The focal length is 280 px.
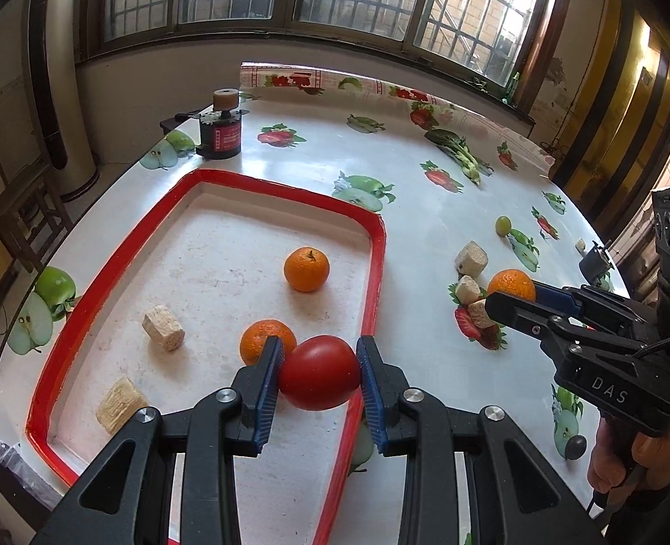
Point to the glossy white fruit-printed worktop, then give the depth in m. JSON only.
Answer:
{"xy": [421, 230], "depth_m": 0.309}

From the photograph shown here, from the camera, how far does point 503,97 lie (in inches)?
40.68

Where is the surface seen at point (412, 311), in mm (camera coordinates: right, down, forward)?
(68, 34, 235)

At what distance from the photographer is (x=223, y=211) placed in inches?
10.14

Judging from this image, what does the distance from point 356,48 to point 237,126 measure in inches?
42.87

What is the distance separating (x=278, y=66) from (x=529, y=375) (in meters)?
0.628

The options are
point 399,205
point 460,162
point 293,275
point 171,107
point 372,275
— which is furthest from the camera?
point 171,107

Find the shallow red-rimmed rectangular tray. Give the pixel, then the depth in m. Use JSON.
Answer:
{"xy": [376, 264], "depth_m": 0.229}

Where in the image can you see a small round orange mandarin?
(265, 344)

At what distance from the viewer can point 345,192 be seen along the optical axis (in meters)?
0.323

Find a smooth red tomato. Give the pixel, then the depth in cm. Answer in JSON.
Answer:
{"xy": [318, 372], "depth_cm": 9.7}

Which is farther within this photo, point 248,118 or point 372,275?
point 248,118

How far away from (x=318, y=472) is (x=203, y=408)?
115 millimetres

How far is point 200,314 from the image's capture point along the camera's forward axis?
0.186m

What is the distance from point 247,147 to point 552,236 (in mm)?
570

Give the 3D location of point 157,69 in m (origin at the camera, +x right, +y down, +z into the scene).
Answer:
(-0.955, -1.125, 0.955)

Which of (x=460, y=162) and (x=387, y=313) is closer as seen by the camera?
(x=387, y=313)

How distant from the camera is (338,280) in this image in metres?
0.235

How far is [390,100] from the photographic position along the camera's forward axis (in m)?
0.521

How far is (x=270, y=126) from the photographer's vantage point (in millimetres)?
410

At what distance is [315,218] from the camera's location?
0.273 m
